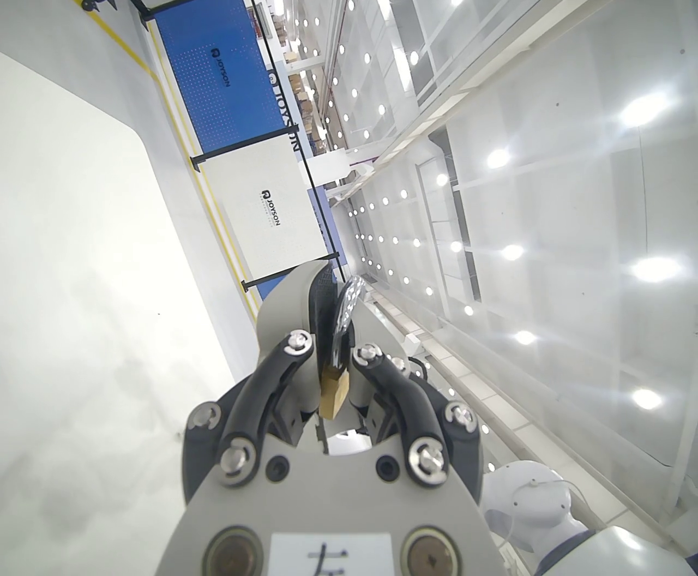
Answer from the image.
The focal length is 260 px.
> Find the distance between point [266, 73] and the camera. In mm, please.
2341 mm.
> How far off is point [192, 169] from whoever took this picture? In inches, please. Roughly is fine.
97 in.
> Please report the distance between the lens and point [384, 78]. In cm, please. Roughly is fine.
719 cm.
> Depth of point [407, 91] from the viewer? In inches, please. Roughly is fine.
272 in.
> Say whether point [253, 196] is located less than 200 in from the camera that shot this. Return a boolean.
True
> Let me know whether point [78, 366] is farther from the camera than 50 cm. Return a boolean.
False
